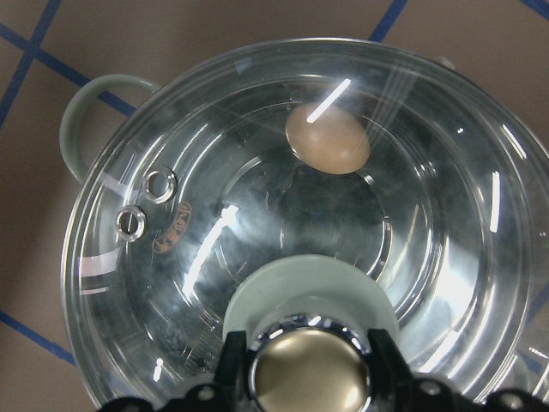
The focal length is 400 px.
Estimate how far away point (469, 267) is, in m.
0.21
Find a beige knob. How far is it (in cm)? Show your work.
Position in the image: (309, 378)
Edge pixels: (250, 369), (367, 369)
Apparent size = 367 − 250 = 117 px
Real size ≈ 3.8 cm
Depth = focal length × real size ÷ apparent size = 400 × 3.8 ÷ 117 = 13.0 cm
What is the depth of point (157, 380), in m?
0.21
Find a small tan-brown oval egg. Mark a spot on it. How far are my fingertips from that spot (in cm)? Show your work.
Where the fingertips would meet: at (306, 352), depth ≈ 16.0 cm
Small tan-brown oval egg: at (328, 136), depth ≈ 21.6 cm
Ahead = object depth − fingertip depth = 21.6 − 16.0 = 5.6 cm
Right of the fingertips ≈ 1.6 cm
Down from the fingertips ≈ -9.6 cm
Straight-line distance = √(ahead² + right² + down²) = √(5.6² + 1.6² + (-9.6)²) = 11.2 cm
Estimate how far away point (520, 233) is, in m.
0.19
